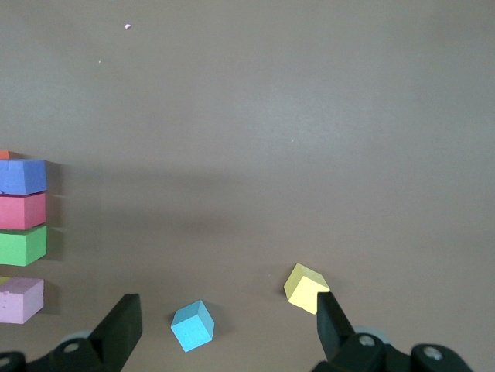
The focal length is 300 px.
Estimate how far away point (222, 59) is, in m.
0.552
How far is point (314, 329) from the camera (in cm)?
63.5
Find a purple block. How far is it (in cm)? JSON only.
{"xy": [21, 294], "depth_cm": 55.8}
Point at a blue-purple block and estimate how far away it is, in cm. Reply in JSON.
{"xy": [23, 176], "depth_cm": 51.9}
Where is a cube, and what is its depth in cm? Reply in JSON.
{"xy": [193, 325], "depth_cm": 56.5}
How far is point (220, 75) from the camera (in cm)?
55.6
